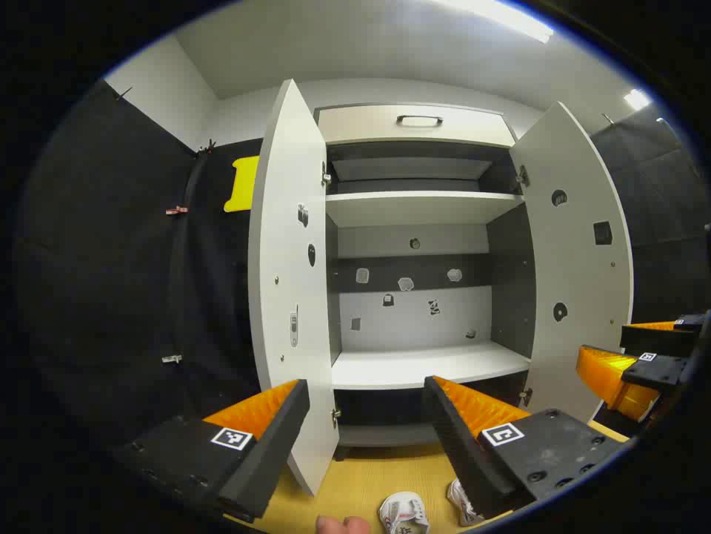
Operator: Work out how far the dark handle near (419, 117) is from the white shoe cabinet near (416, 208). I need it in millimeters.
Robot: Close to 286 millimeters.
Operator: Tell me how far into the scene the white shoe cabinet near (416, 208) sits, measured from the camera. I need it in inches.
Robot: Roughly 22.5 inches from the viewpoint.
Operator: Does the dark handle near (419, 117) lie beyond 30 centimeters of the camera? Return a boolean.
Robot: True
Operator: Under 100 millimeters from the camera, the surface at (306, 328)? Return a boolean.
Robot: False
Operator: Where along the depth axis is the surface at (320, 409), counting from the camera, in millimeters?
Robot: The depth is 345 millimeters.
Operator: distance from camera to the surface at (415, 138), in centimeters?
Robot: Depth: 48.7 centimeters.
